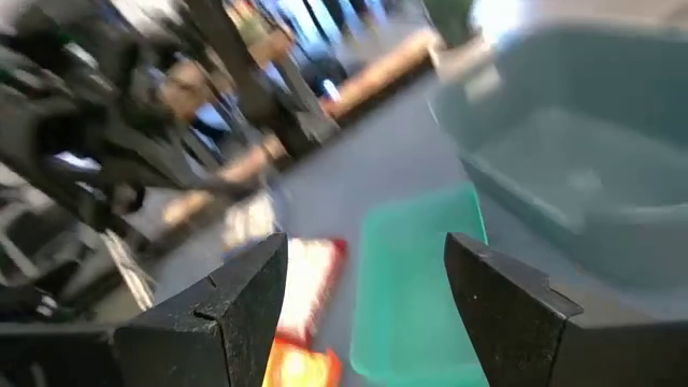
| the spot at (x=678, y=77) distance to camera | 0.307 m |
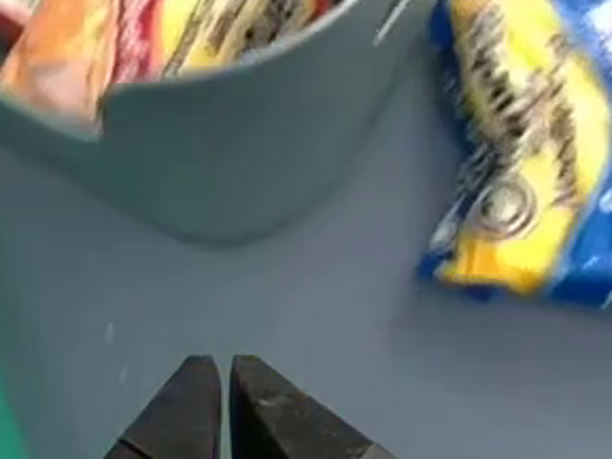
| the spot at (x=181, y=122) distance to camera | 0.165 m |
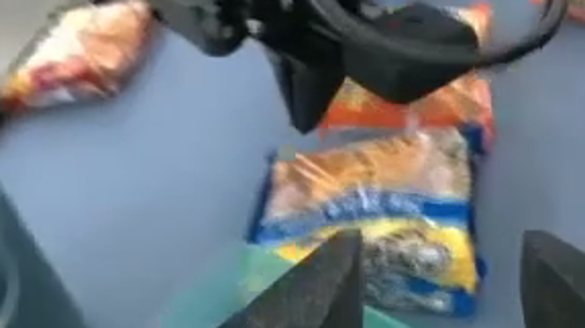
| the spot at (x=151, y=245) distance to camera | 0.438 m |
